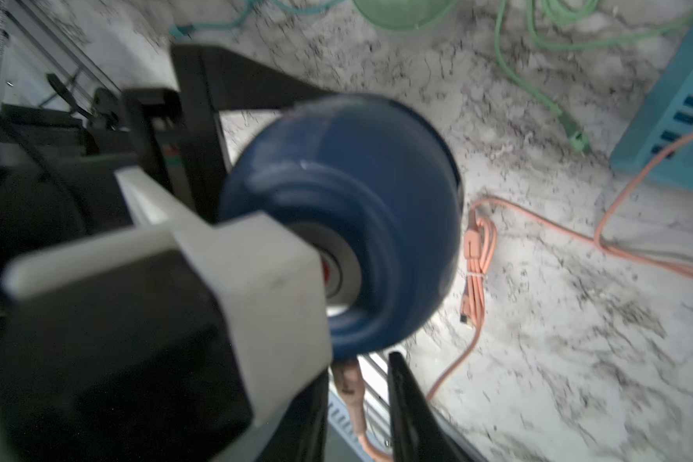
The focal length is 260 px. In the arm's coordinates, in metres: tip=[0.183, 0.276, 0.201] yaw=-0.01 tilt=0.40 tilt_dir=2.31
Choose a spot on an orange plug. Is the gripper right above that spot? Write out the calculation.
Orange plug: pixel (348, 382)
Where the gripper would land: (361, 370)
Gap right in the image ≈ -0.004 m
Gap up in the image ≈ -0.003 m
Image right, in the arm's axes = (cos(yaw), sin(yaw)) = (cos(-0.01), sin(-0.01)) = (1.000, -0.010)
Image up, in the arm's axes = (-sin(yaw), cos(yaw)) = (0.010, 1.000)
Move = gap right × image right + gap up × image up = -0.004 × (1.000, -0.010) + (-0.003) × (0.010, 1.000) = (-0.004, -0.003) m
New position = tip + move = (0.183, 0.276) + (-0.004, -0.003) = (0.179, 0.273) m
Distance to move = √((-0.004)² + (-0.003)²) = 0.005 m
Lined up (within 0.02 m)? 0.005 < 0.02, so yes
